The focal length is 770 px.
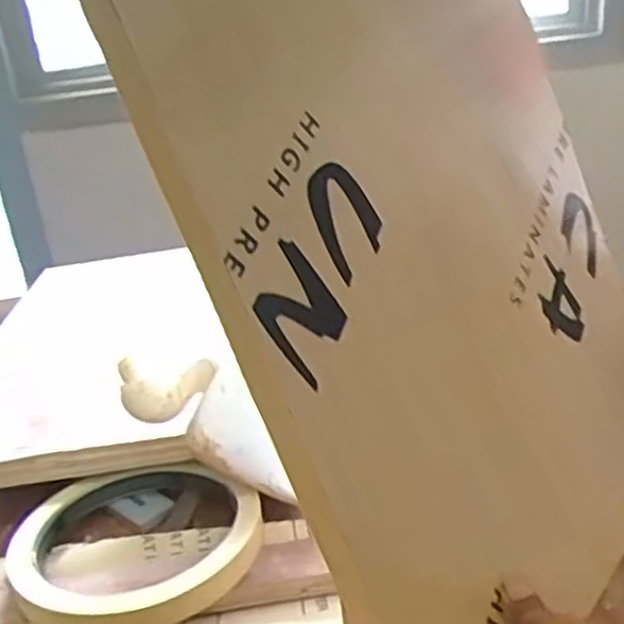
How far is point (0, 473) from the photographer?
64.3 cm

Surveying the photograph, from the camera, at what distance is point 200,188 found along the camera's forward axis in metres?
0.375

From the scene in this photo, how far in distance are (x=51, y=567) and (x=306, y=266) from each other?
343 mm

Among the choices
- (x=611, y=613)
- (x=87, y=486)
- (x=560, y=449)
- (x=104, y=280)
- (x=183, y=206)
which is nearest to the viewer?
(x=183, y=206)

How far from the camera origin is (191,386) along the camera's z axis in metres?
0.626

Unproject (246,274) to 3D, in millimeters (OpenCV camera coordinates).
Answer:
(-31, -18, 369)

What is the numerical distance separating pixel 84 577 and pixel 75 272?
704 mm

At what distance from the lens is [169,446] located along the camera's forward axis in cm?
64.6

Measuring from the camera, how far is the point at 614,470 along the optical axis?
6.202 feet

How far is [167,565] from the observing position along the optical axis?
56.4cm

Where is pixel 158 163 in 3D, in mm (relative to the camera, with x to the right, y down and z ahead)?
(-72, -69, 360)

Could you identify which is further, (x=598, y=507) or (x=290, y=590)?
(x=598, y=507)

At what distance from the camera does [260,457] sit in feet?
1.983

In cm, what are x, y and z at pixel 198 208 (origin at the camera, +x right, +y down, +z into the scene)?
(-5.3, -4.9, 36.4)

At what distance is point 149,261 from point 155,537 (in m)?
0.660

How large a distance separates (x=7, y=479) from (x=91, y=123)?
3.452ft

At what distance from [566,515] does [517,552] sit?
151 mm

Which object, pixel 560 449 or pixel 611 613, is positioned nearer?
pixel 611 613

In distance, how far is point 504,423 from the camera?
1.852 m

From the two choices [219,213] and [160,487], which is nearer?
[219,213]

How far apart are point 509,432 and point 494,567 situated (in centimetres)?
31.8

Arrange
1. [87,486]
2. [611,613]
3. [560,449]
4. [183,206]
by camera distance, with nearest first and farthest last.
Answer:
[183,206]
[611,613]
[87,486]
[560,449]

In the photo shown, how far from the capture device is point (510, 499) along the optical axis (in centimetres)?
188.8
